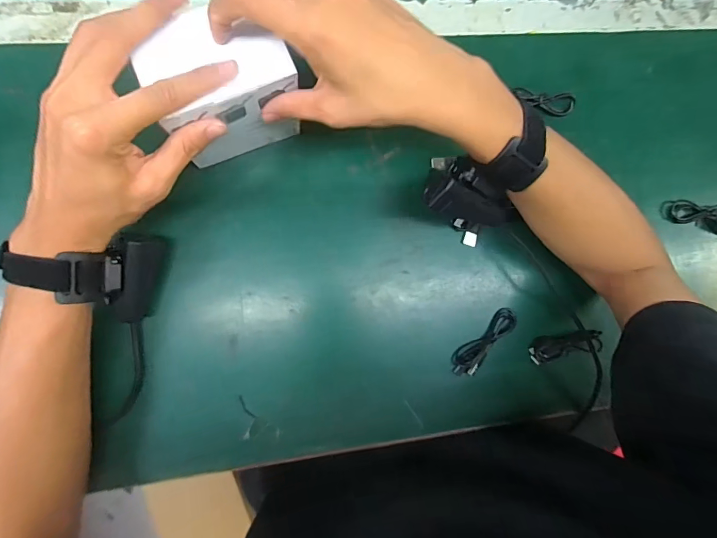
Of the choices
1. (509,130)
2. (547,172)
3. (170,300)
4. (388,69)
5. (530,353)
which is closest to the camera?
(388,69)

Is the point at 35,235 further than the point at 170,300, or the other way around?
the point at 170,300

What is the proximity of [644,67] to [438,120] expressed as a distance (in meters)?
0.338

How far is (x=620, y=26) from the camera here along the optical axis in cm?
43.0

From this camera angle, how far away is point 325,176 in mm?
392

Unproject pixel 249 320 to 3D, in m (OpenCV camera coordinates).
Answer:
(-0.100, 0.048, 0.376)

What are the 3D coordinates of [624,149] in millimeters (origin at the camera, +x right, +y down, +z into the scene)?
(278, -124, 414)

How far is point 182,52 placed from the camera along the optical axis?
0.269 m

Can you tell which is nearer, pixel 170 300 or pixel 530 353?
pixel 170 300

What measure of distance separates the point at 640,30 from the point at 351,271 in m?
0.412

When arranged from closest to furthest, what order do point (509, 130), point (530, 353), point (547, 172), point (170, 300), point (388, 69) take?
point (388, 69) → point (509, 130) → point (547, 172) → point (170, 300) → point (530, 353)

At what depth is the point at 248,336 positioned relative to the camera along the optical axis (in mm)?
375

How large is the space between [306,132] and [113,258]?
0.197m

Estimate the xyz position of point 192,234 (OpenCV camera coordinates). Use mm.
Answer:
(-147, -31, 364)

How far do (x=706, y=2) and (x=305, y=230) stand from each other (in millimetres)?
519

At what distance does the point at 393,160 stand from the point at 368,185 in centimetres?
3.5

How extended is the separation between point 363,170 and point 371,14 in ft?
0.532

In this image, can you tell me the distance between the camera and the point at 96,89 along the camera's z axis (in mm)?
251

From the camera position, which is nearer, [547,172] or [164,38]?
[164,38]

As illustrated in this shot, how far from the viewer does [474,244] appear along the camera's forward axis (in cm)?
39.9

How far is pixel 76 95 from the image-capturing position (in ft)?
0.804

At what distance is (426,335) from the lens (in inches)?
15.50

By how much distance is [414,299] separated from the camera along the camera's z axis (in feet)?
1.294
